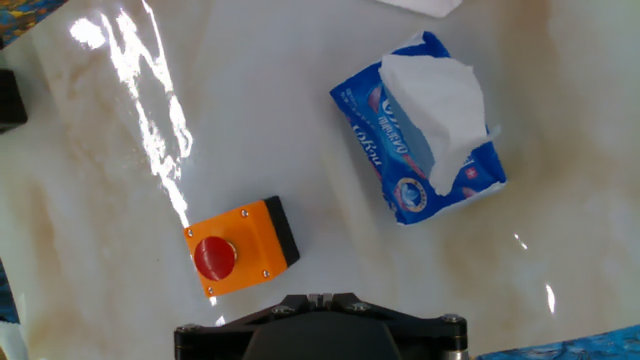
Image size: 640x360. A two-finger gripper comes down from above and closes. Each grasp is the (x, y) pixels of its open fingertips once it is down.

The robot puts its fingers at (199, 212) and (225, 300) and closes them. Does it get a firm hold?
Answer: Yes

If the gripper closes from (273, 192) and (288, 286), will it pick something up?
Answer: No

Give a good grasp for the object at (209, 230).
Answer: [[211, 210], [243, 293]]

